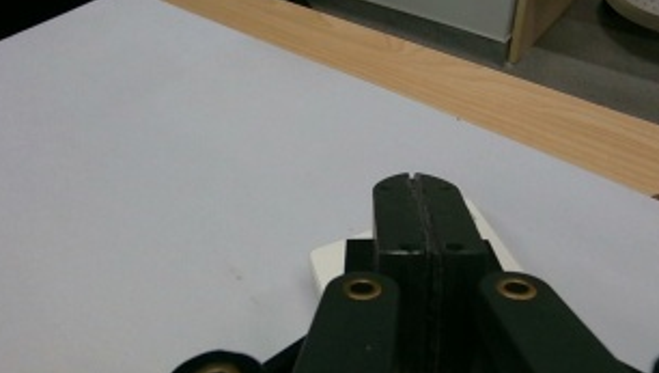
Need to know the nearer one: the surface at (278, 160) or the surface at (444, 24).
The surface at (278, 160) is closer.

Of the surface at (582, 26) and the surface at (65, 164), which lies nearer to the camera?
the surface at (65, 164)

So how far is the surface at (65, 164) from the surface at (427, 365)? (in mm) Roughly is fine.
About 310 millimeters.

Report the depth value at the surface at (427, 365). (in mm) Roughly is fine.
It's about 79 millimeters away.

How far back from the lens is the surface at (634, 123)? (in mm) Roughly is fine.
Its depth is about 318 millimeters.

